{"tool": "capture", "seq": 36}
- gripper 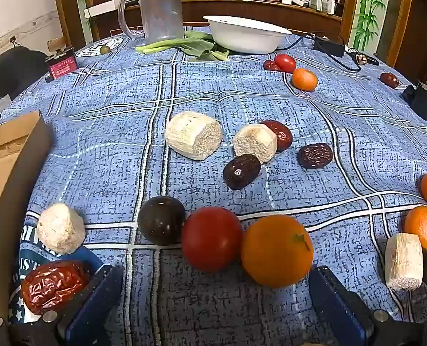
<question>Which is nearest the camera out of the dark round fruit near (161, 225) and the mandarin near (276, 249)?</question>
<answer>the mandarin</answer>
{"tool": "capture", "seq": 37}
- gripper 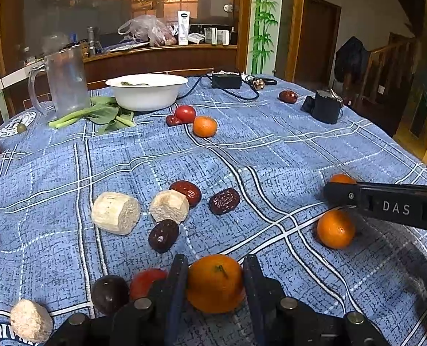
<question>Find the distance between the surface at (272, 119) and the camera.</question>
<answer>~37.6 cm</answer>
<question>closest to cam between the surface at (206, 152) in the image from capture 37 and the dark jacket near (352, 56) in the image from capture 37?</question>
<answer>the surface at (206, 152) in the image from capture 37</answer>
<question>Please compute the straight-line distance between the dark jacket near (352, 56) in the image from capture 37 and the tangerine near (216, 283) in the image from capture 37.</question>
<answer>~316.2 cm</answer>
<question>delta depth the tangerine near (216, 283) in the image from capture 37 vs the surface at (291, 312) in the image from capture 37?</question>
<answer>~3.7 cm</answer>
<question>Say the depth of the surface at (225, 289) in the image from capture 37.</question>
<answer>~10.2 cm</answer>
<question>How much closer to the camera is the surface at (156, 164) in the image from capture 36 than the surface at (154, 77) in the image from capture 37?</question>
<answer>26.9 cm</answer>
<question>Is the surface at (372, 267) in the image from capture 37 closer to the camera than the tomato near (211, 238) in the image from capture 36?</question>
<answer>nope</answer>
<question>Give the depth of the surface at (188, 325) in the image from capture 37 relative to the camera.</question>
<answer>~11.1 cm</answer>
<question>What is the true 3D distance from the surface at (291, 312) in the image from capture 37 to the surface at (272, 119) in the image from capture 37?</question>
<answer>~35.0 cm</answer>
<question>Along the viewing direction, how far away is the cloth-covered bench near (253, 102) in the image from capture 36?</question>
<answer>~21.0 cm</answer>
